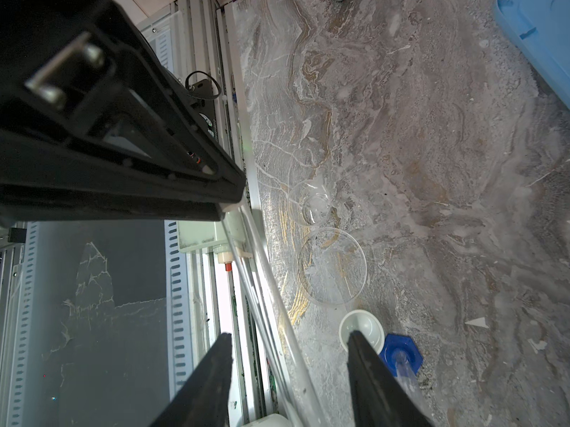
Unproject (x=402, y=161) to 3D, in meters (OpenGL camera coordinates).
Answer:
(0.147, 0.062, -0.295)

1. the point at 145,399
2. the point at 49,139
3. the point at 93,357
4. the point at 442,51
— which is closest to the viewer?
the point at 49,139

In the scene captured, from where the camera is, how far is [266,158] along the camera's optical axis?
0.362 metres

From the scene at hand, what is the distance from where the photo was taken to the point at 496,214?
25.3cm

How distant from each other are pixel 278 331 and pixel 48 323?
0.453 meters

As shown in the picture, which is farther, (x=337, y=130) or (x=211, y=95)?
(x=211, y=95)

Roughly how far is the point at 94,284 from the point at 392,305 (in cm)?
48.5

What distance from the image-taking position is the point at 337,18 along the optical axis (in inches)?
14.16

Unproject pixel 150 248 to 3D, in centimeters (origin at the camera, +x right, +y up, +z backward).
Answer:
(-22.3, -5.5, -40.3)

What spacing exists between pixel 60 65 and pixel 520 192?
0.366 m

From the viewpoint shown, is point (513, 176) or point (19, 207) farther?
point (513, 176)

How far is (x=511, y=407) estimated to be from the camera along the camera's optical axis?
0.742 feet

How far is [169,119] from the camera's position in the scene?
4.02 inches

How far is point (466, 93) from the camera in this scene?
0.925 ft

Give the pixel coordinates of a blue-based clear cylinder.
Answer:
(400, 355)

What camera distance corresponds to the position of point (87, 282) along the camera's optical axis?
0.437 metres

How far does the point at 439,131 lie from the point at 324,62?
0.190 metres

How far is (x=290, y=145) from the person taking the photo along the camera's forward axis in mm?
352
